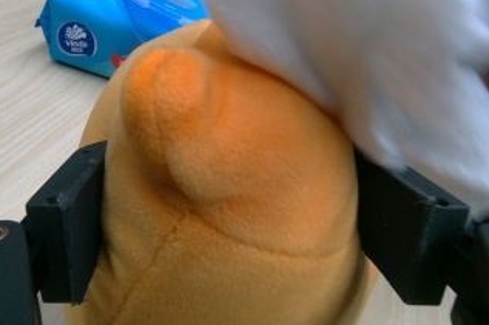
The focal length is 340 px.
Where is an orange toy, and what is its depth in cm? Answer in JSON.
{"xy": [218, 210], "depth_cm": 6.4}
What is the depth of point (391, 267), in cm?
7.3
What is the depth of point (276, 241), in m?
0.065
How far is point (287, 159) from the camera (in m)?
0.066
